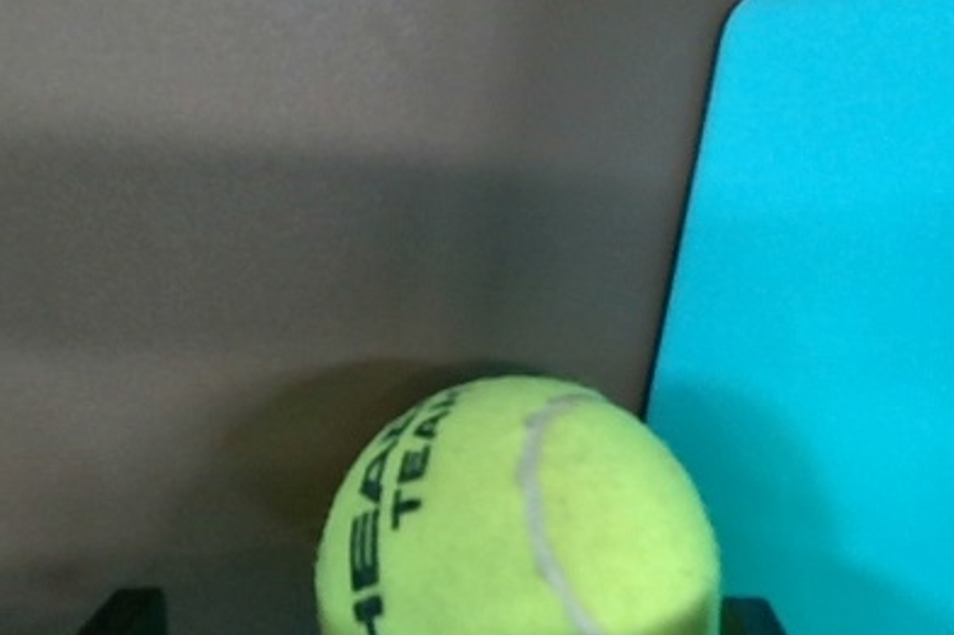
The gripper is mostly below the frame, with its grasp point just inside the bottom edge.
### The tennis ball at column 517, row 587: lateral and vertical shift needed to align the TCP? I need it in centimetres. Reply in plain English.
In the plane perpendicular to the gripper's axis, the tool must move to align with the tennis ball at column 517, row 587 by 1.1 centimeters to the right and 1.9 centimeters up.

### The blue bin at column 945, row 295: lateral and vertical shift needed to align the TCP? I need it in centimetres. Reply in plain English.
In the plane perpendicular to the gripper's axis, the tool must move to align with the blue bin at column 945, row 295 by 8.2 centimeters to the right and 5.7 centimeters up.

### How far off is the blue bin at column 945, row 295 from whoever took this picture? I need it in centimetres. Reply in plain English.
Along the camera's viewing axis, the blue bin at column 945, row 295 is 15.5 centimeters out.

